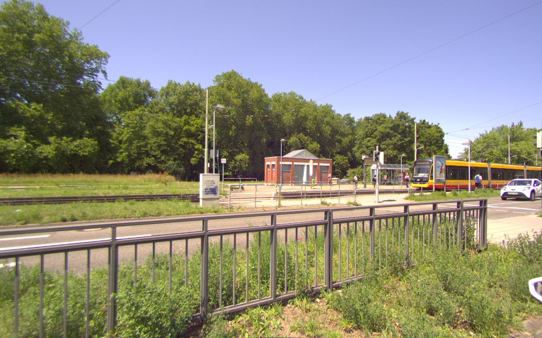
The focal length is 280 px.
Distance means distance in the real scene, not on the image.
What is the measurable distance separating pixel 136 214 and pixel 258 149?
5090 centimetres

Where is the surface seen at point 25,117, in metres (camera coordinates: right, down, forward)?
(-29.50, -6.10, 33.08)

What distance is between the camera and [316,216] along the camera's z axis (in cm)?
1030

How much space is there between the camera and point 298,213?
11.1m

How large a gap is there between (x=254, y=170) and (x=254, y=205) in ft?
158

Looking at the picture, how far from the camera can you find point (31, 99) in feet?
118

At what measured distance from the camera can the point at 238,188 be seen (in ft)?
75.8

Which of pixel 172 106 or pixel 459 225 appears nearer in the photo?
pixel 459 225

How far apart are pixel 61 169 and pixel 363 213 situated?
1585 inches

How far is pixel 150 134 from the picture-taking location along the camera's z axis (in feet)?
159

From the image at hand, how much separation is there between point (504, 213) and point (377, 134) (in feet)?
171

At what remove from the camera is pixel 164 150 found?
4896cm

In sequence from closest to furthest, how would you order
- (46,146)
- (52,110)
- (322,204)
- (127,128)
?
1. (322,204)
2. (46,146)
3. (52,110)
4. (127,128)

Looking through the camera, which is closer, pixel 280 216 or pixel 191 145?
pixel 280 216

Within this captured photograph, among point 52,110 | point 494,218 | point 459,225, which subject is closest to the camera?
point 459,225

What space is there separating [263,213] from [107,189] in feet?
39.9

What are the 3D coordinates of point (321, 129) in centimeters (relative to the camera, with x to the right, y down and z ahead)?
(1309, -1055, 7440)

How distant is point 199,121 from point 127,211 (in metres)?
44.1

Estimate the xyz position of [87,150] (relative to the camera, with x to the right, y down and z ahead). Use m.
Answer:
(-24.50, -2.65, 36.76)

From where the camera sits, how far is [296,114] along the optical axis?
7121 cm

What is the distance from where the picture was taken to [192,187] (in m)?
21.6

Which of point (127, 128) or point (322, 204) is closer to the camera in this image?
point (322, 204)

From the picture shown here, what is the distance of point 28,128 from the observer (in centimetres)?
3335
